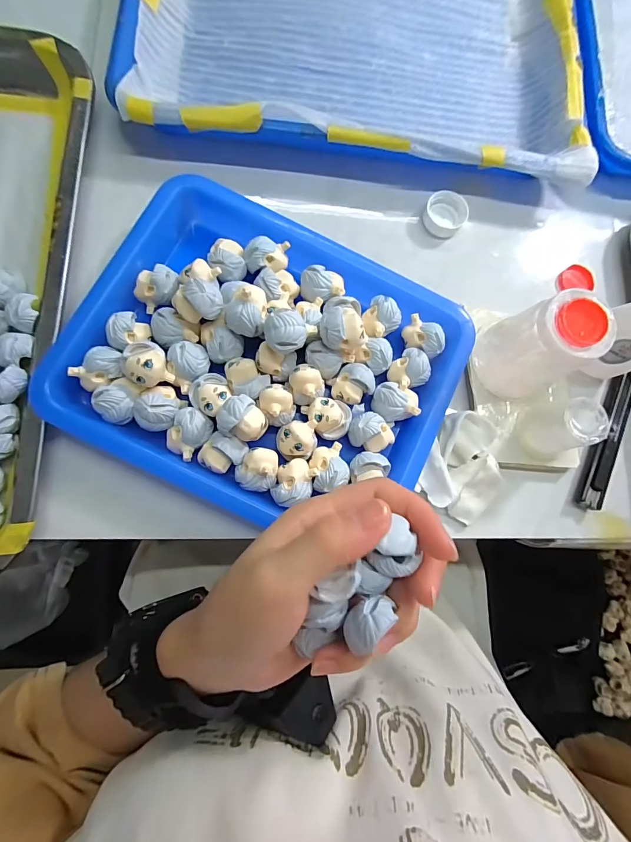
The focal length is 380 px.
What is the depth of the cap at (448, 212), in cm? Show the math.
Edge pixels: (444, 190), (444, 239)
Physical span: about 3.6 cm
Span in pixels = 239 - 190 = 49 px
Distance = focal length * physical span / span in pixels = 380 * 3.6 / 49 = 27.9 cm
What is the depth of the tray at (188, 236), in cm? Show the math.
Edge pixels: (89, 292), (426, 460)
Physical span: about 22.8 cm
Span in pixels = sqrt((426 - 89)^2 + (460 - 292)^2) = 377 px
Distance = focal length * physical span / span in pixels = 380 * 22.8 / 377 = 23.0 cm
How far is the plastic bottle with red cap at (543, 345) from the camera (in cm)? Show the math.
Edge pixels: (477, 378), (610, 311)
Physical span: about 9.1 cm
Span in pixels = sqrt((610 - 477)^2 + (378 - 311)^2) = 149 px
Distance = focal length * physical span / span in pixels = 380 * 9.1 / 149 = 23.2 cm
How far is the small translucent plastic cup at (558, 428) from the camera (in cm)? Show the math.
Edge pixels: (520, 440), (605, 411)
Physical span: about 5.6 cm
Span in pixels = sqrt((605 - 520)^2 + (440 - 411)^2) = 90 px
Distance = focal length * physical span / span in pixels = 380 * 5.6 / 90 = 23.6 cm
